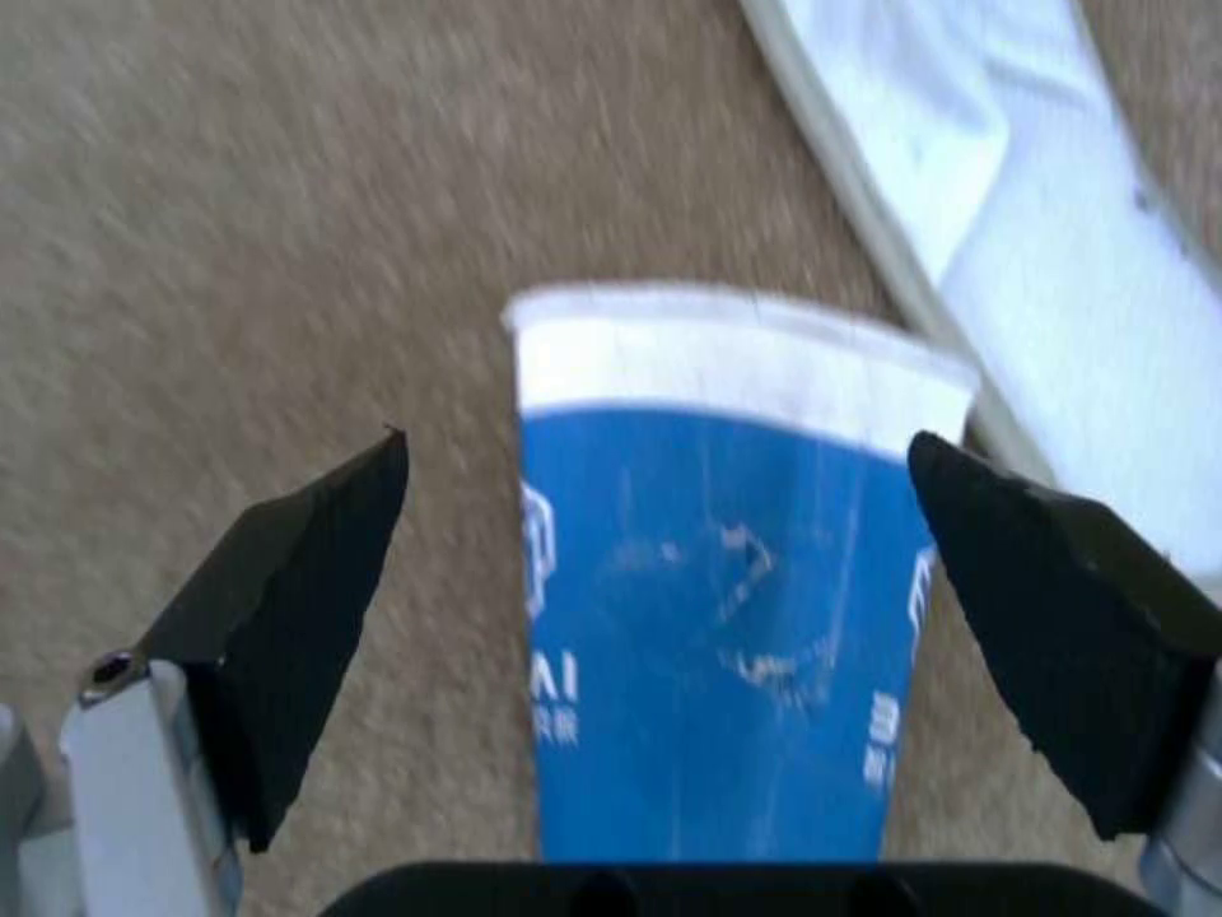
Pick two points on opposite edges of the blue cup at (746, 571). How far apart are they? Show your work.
Physical span ≈ 10.0 cm
Opposite edges: (524, 572), (932, 571)
Apparent span = √((932 - 524)² + (572 - 571)²) = 408 px
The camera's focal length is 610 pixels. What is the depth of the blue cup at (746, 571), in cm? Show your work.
Depth = focal length × physical span / apparent span = 610 × 10.0 / 408 = 15.0 cm
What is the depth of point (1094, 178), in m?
0.17
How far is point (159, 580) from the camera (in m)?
0.14
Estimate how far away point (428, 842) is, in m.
0.15
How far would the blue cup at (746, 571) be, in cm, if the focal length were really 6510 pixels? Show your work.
Depth = focal length × physical span / apparent span = 6510 × 10.0 / 408 = 159.6 cm
